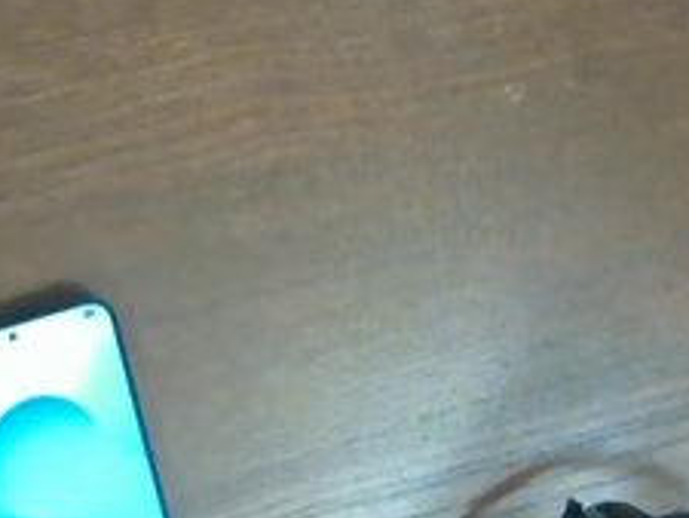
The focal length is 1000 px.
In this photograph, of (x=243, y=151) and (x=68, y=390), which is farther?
(x=243, y=151)

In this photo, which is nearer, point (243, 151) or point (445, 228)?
point (243, 151)

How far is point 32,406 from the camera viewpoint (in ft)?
1.111

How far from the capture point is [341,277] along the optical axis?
40.3 centimetres

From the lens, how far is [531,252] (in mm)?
444

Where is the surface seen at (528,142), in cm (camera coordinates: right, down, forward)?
(7.4, -4.9, 44.2)

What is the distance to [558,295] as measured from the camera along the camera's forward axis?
1.479 feet

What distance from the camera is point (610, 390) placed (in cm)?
46.5

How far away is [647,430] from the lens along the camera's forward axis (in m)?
0.474

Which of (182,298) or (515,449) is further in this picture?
(515,449)

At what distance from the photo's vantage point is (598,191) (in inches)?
18.07

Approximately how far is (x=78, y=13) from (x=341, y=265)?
0.464ft

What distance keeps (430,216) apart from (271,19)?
103 mm

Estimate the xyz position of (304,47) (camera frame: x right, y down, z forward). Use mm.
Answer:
(-16, -83, 393)

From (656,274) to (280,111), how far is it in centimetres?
18.9

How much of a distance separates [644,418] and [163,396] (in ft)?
0.716

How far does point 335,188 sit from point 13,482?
0.166m

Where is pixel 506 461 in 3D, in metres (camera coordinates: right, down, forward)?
(0.063, 0.083, 0.441)

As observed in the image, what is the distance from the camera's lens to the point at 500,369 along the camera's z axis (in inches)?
17.26

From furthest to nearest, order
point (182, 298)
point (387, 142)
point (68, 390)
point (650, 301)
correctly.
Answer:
point (650, 301) → point (387, 142) → point (182, 298) → point (68, 390)

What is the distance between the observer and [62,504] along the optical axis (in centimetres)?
34.5

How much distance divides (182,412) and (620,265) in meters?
0.205

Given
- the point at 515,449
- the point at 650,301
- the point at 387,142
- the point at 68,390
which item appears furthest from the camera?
the point at 650,301
